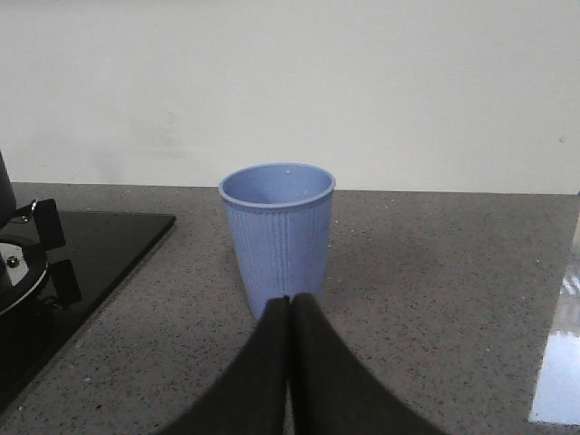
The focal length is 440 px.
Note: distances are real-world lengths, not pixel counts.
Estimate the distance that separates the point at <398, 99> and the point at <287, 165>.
22.7 centimeters
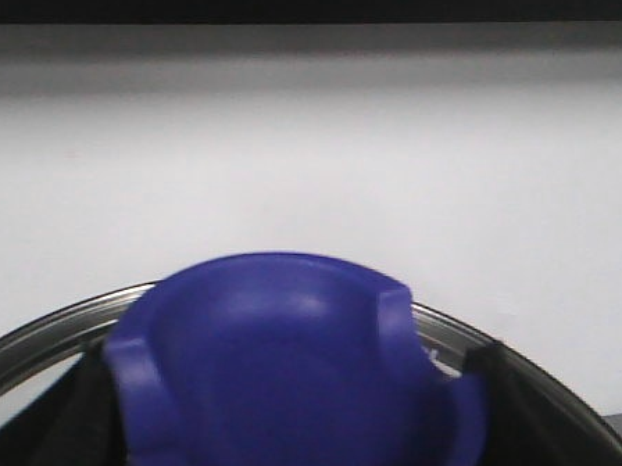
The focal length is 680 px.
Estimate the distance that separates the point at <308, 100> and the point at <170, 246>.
11.0 centimeters
